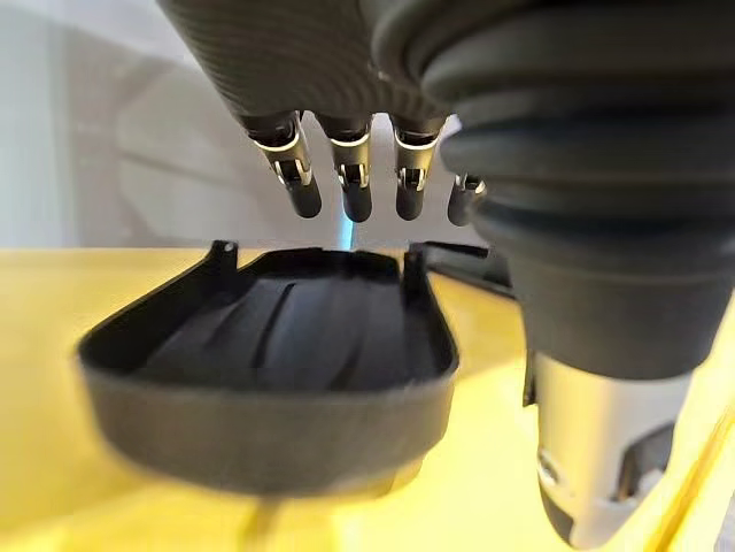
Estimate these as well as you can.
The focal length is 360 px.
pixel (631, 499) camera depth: 3 inches.
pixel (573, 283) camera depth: 2 inches.
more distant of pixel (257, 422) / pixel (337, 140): Pixel (337, 140).
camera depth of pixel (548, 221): 2 inches.
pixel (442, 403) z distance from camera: 6 inches.
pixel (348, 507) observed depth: 6 inches.
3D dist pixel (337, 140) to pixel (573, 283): 6 inches.
